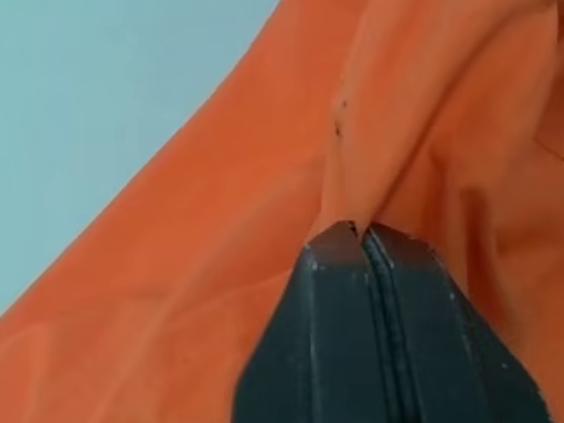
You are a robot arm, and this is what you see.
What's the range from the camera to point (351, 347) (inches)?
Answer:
approximately 2.7 inches
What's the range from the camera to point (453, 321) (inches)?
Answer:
approximately 2.8 inches
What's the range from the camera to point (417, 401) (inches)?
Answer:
approximately 2.5 inches
